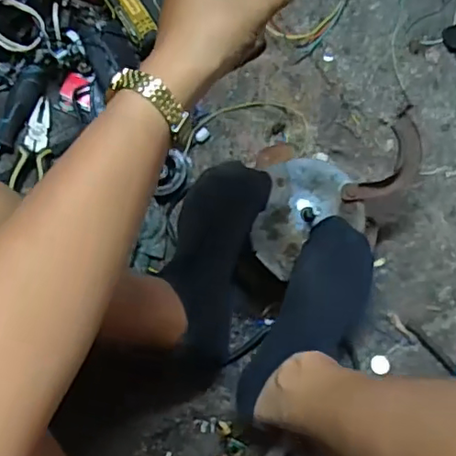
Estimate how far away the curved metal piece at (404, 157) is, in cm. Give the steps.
Edges: (412, 106), (342, 198)
True size ≈ 12.3 cm
Size in the image = √((412 − 342)² + (198 − 106)²) = 116 px
Focal length ≈ 590 px
Depth = focal length × true size ÷ size in the image = 590 × 12.3 ÷ 116 = 62.6 cm
